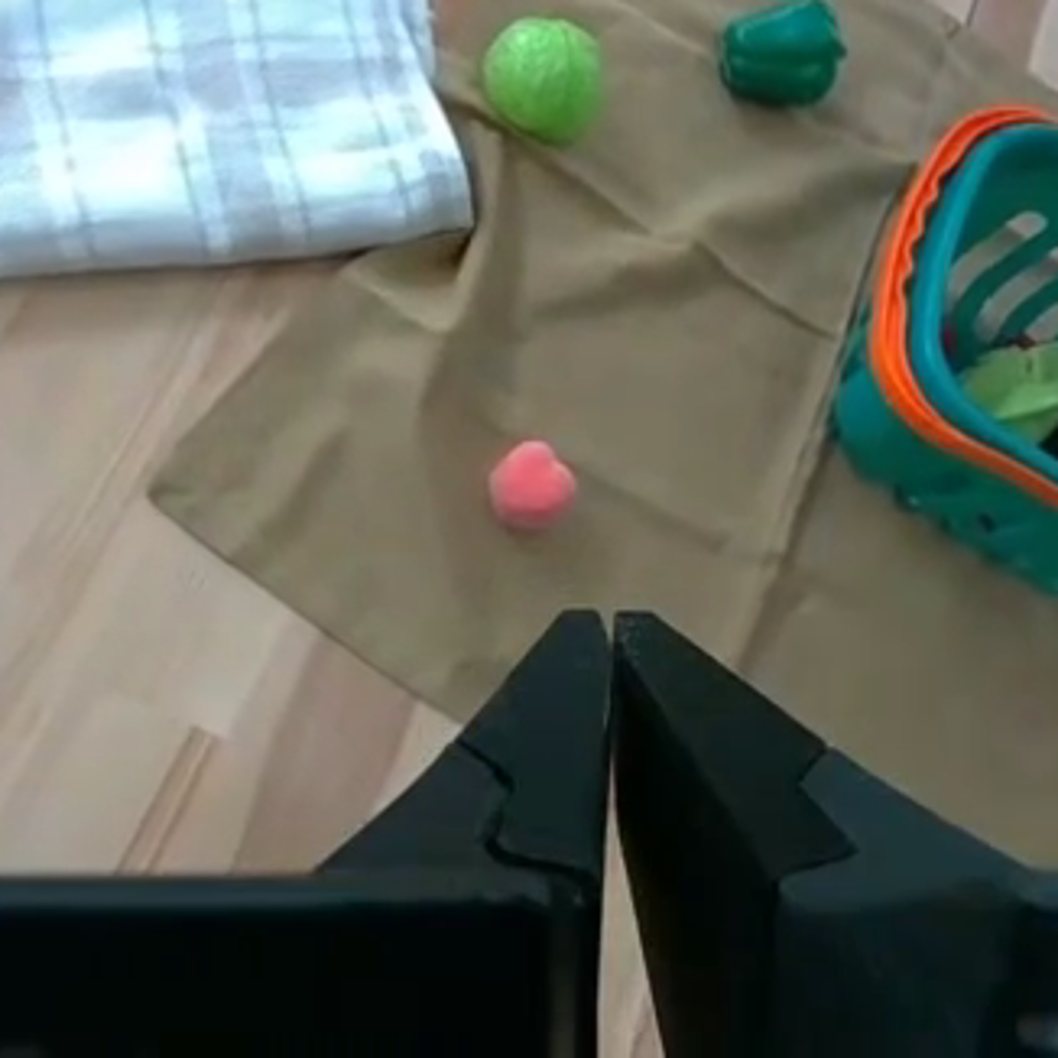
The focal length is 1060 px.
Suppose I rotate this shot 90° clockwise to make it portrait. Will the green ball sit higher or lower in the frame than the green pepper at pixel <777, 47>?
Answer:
Higher.
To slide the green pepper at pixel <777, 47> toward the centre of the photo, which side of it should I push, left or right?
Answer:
Right.
